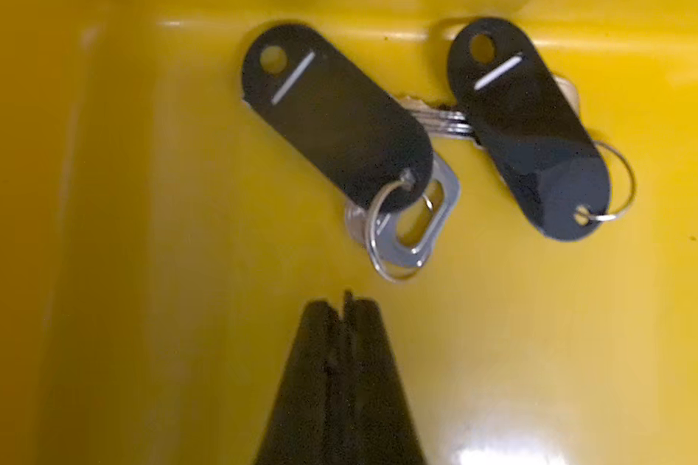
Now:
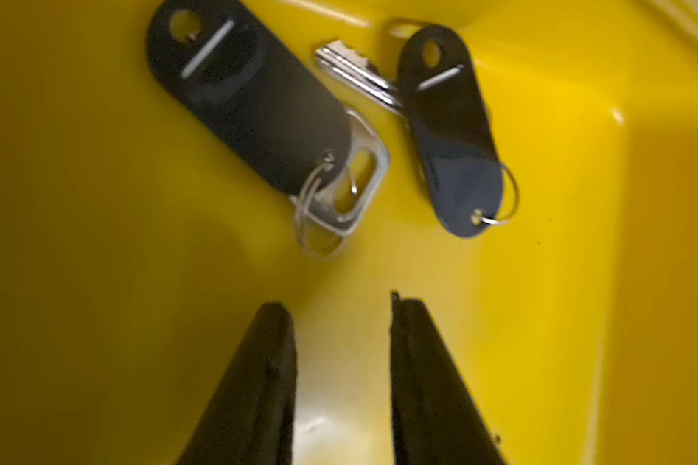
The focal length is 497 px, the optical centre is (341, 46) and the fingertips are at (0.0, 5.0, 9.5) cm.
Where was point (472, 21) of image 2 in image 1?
[524, 5]
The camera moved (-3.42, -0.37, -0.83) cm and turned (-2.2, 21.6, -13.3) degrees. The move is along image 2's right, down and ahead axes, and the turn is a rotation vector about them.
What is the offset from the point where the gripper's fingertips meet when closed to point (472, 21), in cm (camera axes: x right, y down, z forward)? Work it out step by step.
In image 1: (524, 5)
Lens distortion: small
Corrected for the turn = (524, 5) rotated by (2.2, -21.6, 13.3) degrees = (337, 9)
Disparity in x = 337 - 472 = -135 px
Pixels from centre = 337 - 341 = -4 px
Depth = (focal length * move right - pixels from centre * move ahead) / disparity = (497 * (-3.42) - (-4) * (-0.83)) / (-135) = (-1699.74 - 3.32) / (-135) = -1703.06 / (-135) = 12.6 cm
Right of the camera = (x - centre x) * depth / focal length = (472 - 341) * 12.6 / 497 = 3.3 cm
Down from the camera = (y - centre y) * depth / focal length = (21 - 46) * 12.6 / 497 = -0.6 cm
From the fingertips = (right, down, depth) - fingertips = (3.3, -0.6, 12.6) - (0.0, 5.0, 9.5) = (3.3, -5.6, 3.1) cm
Between the fingers? no
